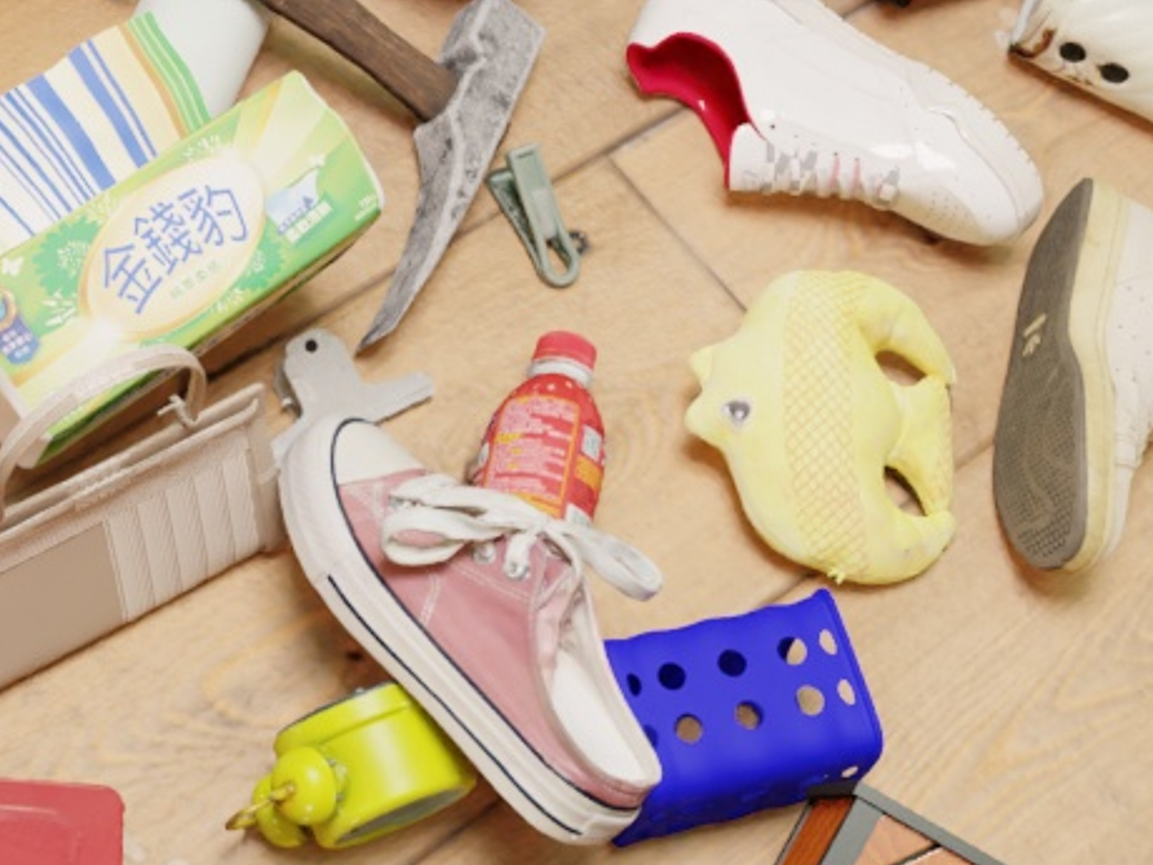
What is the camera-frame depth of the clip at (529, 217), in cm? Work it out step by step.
Edges: (505, 154), (573, 284)
Actual size parallel to the image plane ≈ 7.6 cm
Size in pixels = √((573 − 505)² + (284 − 154)²) = 147 px
Focal length ≈ 2300 px
Depth = focal length × actual size ÷ size in pixels = 2300 × 7.6 ÷ 147 = 118.9 cm
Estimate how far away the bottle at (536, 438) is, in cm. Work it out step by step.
Edges: (592, 344), (527, 504)
Actual size parallel to the image plane ≈ 8.3 cm
Size in pixels = √((592 − 527)² + (504 − 344)²) = 173 px
Depth = focal length × actual size ÷ size in pixels = 2300 × 8.3 ÷ 173 = 110.3 cm
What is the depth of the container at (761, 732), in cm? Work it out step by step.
Edges: (828, 590), (621, 846)
Actual size parallel to the image plane ≈ 15.1 cm
Size in pixels = √((828 − 621)² + (846 − 590)²) = 329 px
Depth = focal length × actual size ÷ size in pixels = 2300 × 15.1 ÷ 329 = 105.6 cm
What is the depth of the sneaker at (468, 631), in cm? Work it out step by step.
Edges: (305, 429), (648, 798)
Actual size parallel to the image plane ≈ 21.7 cm
Size in pixels = √((648 − 305)² + (798 − 429)²) = 504 px
Depth = focal length × actual size ÷ size in pixels = 2300 × 21.7 ÷ 504 = 99.0 cm
